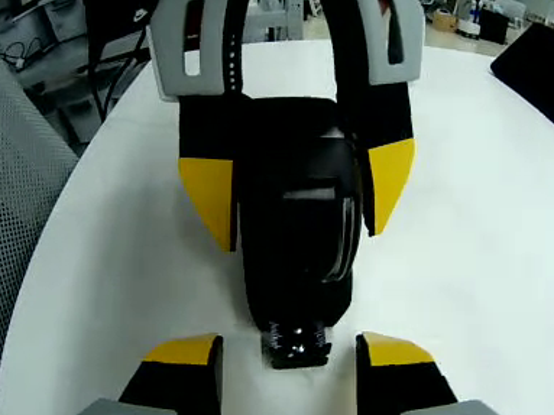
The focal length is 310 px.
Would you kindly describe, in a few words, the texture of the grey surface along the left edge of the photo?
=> A fine mesh texture
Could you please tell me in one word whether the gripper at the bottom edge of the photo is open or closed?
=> Open
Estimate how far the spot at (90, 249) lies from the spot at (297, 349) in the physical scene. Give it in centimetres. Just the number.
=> 14.0
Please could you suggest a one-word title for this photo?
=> Robotics
